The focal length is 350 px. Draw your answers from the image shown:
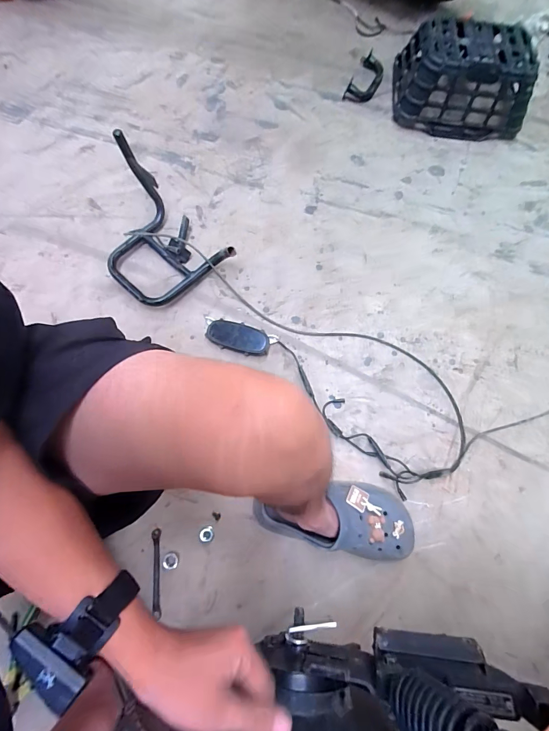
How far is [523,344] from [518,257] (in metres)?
0.202

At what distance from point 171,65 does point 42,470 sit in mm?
1010

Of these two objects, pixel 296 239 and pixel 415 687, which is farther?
pixel 296 239

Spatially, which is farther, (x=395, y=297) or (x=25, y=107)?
(x=25, y=107)

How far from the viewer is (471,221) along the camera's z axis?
80.6 cm

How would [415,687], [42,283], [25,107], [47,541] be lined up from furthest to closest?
1. [25,107]
2. [42,283]
3. [415,687]
4. [47,541]

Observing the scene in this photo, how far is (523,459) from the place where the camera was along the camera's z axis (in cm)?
66.4

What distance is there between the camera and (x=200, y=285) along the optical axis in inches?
29.20

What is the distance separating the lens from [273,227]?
78.4 centimetres

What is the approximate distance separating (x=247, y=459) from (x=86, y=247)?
729mm

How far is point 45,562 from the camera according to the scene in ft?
0.896

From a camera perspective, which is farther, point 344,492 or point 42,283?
point 42,283

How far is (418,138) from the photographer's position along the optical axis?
0.868m

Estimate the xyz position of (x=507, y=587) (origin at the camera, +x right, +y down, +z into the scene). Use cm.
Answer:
(40.3, 38.5, 60.3)

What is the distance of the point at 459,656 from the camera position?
34.9 centimetres

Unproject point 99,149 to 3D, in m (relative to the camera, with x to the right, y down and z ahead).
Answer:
(-0.413, -0.511, 0.824)

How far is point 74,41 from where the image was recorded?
33.24 inches

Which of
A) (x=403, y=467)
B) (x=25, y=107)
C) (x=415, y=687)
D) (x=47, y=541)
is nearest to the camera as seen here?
(x=47, y=541)

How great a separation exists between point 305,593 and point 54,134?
1.128 metres

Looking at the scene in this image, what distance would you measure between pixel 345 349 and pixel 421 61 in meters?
0.693

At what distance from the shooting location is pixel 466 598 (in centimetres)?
59.2

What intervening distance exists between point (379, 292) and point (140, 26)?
0.876 meters

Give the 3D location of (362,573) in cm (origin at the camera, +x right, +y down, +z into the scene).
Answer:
(15.4, 36.2, 60.7)
